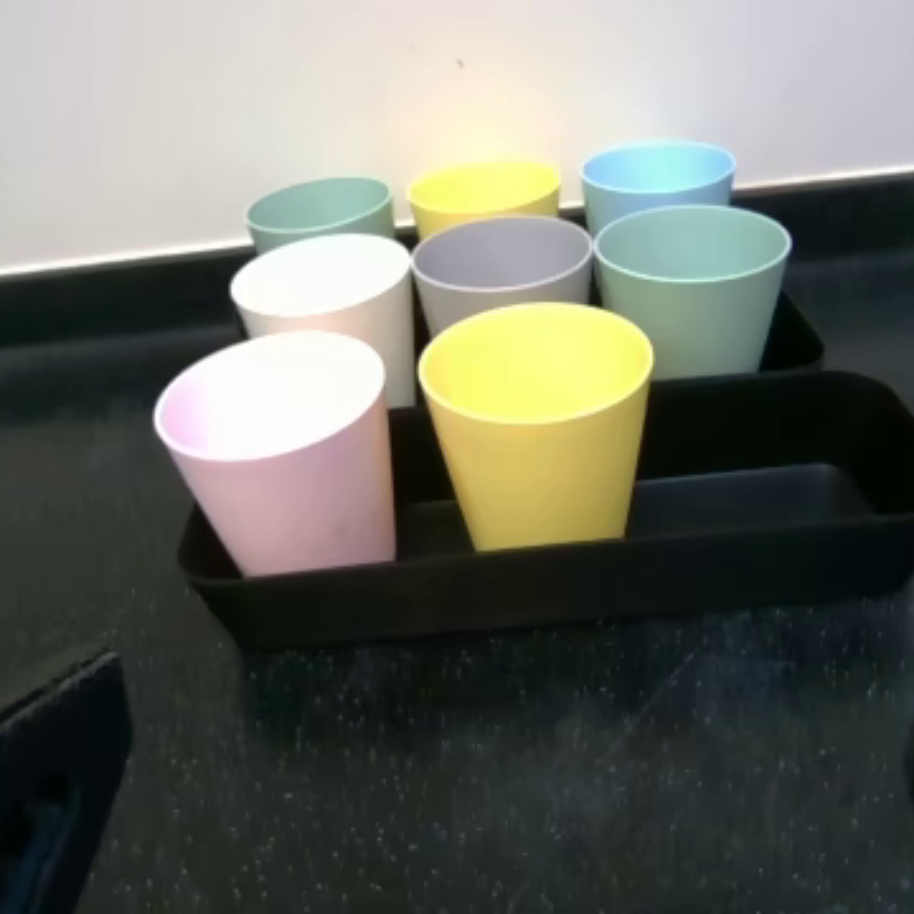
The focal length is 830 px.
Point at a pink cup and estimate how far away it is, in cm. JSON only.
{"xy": [270, 415], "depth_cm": 28.9}
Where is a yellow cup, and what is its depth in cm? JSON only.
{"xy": [534, 369], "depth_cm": 29.9}
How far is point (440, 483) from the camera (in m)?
0.352
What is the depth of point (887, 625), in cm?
27.3
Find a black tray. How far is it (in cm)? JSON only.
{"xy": [801, 483], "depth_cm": 33.3}
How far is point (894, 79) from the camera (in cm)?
44.2
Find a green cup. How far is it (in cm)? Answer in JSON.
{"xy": [691, 257], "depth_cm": 36.9}
